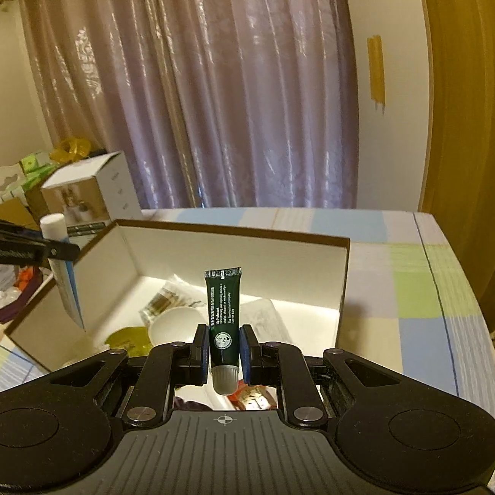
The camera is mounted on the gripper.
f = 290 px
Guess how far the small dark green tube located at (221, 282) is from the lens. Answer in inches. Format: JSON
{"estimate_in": 5}
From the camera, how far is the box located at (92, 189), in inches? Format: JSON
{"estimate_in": 17}
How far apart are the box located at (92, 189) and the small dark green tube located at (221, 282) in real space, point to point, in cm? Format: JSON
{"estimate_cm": 41}
